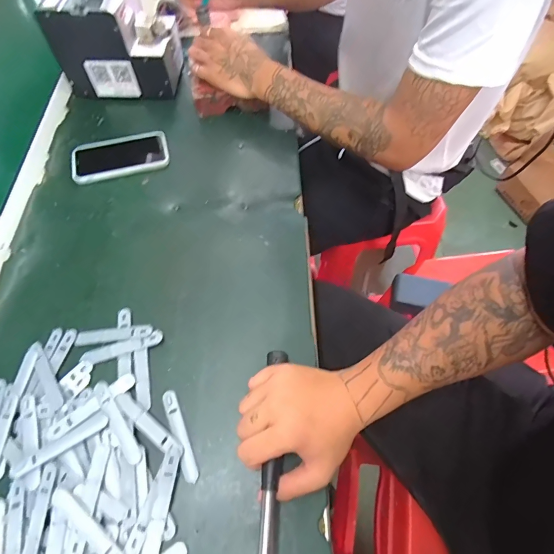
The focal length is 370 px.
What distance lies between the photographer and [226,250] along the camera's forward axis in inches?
20.18

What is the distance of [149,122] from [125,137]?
0.06 metres

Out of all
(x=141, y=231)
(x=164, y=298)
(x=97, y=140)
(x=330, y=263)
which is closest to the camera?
(x=164, y=298)

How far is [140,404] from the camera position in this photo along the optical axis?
40.1cm

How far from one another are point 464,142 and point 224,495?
650 mm

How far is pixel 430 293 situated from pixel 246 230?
385 mm

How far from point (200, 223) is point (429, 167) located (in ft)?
1.42

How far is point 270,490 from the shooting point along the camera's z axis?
339 millimetres

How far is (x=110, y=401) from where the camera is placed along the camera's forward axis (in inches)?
15.68

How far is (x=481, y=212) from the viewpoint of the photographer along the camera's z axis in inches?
55.69

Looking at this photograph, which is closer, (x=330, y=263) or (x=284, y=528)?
(x=284, y=528)

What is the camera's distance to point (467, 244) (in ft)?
4.64

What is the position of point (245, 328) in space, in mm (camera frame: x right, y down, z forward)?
(-39, 64, 456)

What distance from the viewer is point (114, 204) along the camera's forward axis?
1.798 ft

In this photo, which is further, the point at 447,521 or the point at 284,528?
the point at 447,521

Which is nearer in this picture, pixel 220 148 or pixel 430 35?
pixel 430 35

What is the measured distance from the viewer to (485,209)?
1.42 meters

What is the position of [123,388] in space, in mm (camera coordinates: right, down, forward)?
(-170, 123, 410)

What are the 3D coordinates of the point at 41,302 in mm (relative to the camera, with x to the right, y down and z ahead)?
(-299, 32, 470)

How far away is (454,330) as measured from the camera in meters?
0.36

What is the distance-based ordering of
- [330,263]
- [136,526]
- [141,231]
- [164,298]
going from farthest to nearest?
1. [330,263]
2. [141,231]
3. [164,298]
4. [136,526]

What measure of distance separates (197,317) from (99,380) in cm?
12.9

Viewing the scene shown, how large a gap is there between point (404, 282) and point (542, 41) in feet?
4.55
